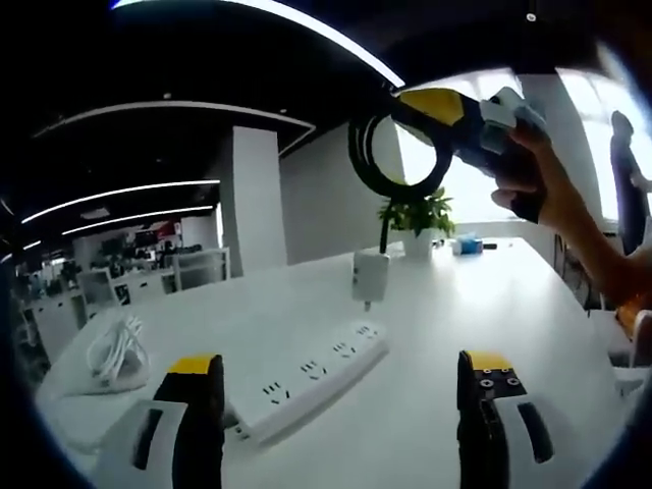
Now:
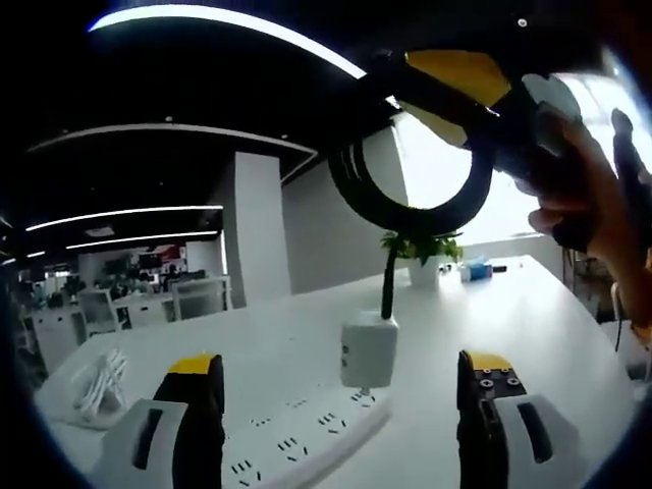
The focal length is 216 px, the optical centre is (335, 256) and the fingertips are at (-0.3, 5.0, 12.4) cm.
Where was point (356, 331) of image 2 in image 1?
[362, 257]
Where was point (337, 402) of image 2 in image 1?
[346, 335]
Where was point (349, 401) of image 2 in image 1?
[356, 334]
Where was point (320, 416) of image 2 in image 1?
[334, 344]
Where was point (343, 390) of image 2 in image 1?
[350, 324]
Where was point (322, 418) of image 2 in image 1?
[335, 346]
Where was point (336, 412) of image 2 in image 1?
[346, 342]
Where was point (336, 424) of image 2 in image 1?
[347, 351]
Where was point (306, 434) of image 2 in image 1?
[323, 358]
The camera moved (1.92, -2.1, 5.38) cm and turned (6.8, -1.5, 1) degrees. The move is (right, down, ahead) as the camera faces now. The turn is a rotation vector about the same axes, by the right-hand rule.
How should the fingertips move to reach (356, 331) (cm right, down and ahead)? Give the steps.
In image 1: (362, 257)
Lens distortion: small
Corrected for the turn = (362, 257) rotated by (-6.8, 1.5, -1) degrees = (368, 282)
Shift in y = 282 − 331 = -49 px
Pixels from centre = 282 − 256 = 26 px
Depth = (focal length × move down − pixels from centre × move ahead) ÷ shift = (216 × (-2.1) − 26 × 5.38) ÷ (-49) = (-453.6 − 139.88) ÷ (-49) = -593.48 ÷ (-49) = 12.1 cm
Right of the camera ≈ 1.2 cm
Down from the camera ≈ 4.4 cm
Offset = (right, down, depth) − fingertips = (1.2, 4.4, 12.1) − (-0.3, 5.0, 12.4) = (1.5, -0.6, -0.3) cm
Between the fingers? yes
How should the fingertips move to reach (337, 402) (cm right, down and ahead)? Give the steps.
In image 1: (346, 335)
Lens distortion: too large to triangulate
Estimated depth ≈ 17.5 cm
Right of the camera ≈ 0.2 cm
Down from the camera ≈ 14.2 cm
Offset = (right, down, depth) − fingertips = (0.2, 14.2, 17.5) − (-0.3, 5.0, 12.4) = (0.5, 9.2, 5.1) cm
Between the fingers? no
